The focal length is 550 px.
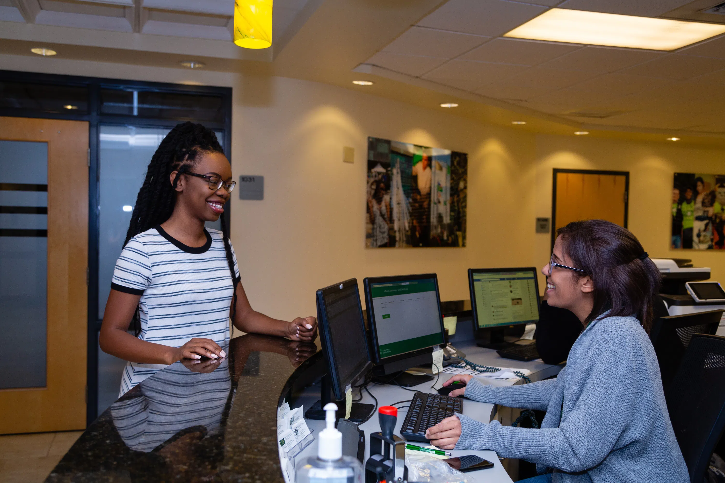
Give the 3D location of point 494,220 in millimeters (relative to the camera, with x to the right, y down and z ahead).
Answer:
(1507, -236, 6254)

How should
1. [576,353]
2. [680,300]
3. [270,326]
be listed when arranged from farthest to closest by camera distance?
[680,300] > [270,326] > [576,353]

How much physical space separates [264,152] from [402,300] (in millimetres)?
2407

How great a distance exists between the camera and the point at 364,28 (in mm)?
3221

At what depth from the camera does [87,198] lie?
3.96 meters

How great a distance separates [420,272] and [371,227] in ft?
2.50

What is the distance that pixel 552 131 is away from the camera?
659 centimetres

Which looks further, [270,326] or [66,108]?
[66,108]

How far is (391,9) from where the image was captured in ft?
9.64

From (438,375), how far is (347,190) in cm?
253

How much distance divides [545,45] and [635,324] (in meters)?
2.63

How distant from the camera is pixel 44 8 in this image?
349 cm

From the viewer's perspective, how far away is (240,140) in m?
4.21

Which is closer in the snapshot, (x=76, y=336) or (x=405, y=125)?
(x=76, y=336)

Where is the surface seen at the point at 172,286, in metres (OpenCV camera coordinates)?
(-0.60, 0.14, 1.72)

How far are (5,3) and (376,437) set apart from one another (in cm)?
362

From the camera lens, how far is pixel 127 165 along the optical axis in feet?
13.3

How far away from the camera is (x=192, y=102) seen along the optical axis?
4195 millimetres

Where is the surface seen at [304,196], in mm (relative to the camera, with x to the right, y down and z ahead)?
(-471, -369, 4473)

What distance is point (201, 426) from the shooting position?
42.3 inches

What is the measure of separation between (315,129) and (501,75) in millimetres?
1547

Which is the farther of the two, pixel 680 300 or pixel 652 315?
pixel 680 300

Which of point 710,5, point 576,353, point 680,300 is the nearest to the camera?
point 576,353
